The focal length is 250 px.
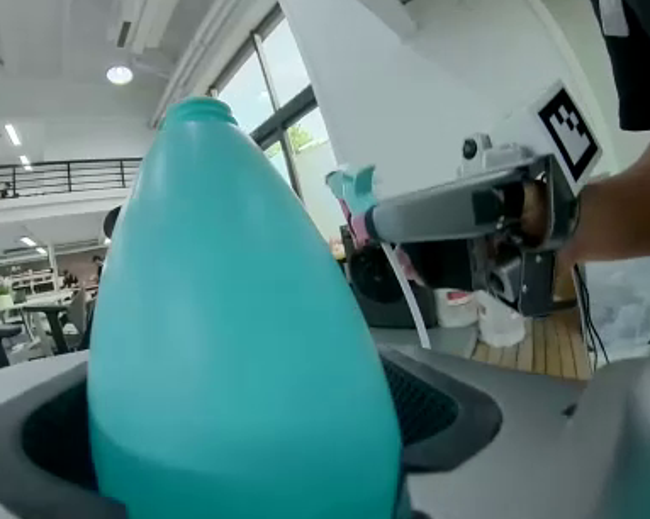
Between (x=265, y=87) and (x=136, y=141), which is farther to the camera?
(x=136, y=141)

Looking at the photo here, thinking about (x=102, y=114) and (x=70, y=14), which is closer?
(x=70, y=14)

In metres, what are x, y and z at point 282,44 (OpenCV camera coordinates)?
(-0.473, -3.413, 3.230)

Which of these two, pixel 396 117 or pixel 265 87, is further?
pixel 265 87

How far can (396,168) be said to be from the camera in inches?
99.92

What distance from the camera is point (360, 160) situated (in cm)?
273.6

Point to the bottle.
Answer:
(238,368)

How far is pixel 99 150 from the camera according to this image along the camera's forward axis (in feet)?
12.764

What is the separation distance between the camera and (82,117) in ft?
11.233

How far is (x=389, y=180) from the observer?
2620 mm

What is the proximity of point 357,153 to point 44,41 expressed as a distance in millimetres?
5876

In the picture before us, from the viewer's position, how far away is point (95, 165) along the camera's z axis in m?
3.886

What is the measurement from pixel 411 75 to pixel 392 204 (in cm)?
270.9

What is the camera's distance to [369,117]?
2.520 metres

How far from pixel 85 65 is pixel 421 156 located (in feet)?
21.000

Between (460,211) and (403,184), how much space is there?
259.5 centimetres

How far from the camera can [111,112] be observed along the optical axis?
3909 millimetres

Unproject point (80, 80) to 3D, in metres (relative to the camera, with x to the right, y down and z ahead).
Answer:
(-5.056, -3.873, 3.004)
